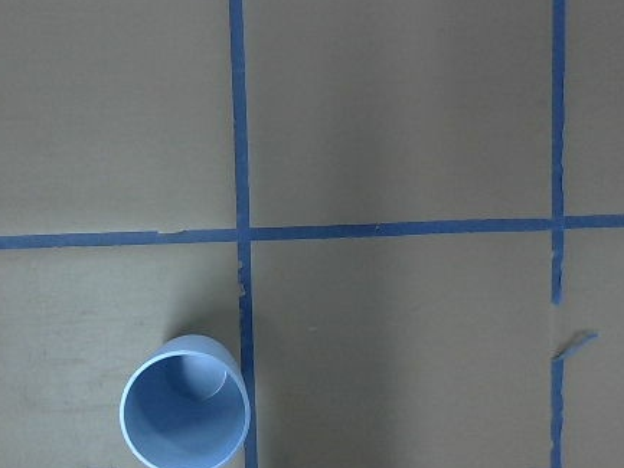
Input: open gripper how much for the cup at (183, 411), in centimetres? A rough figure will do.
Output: 8 centimetres.
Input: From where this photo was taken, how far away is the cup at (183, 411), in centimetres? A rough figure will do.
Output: 49 centimetres.
